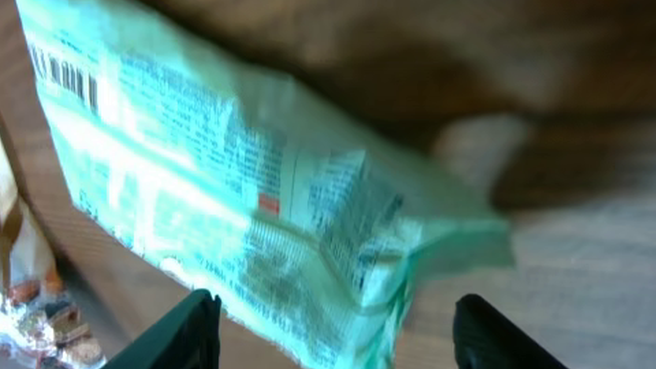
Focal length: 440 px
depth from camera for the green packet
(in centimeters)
Estimated at 10.3 cm.
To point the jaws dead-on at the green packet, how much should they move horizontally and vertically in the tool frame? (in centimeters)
About 3.5 cm to the left and 2.8 cm up.
